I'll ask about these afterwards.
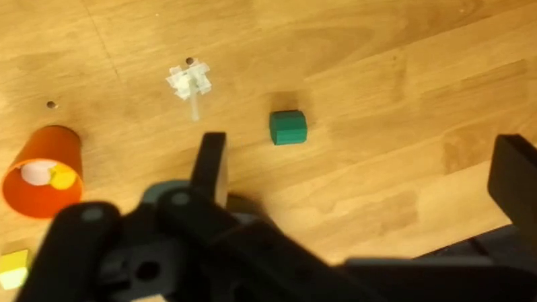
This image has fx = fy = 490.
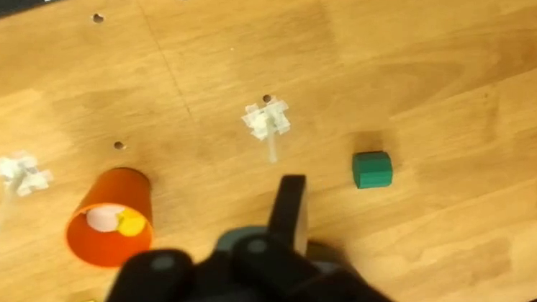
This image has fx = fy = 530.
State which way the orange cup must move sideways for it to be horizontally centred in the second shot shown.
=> right
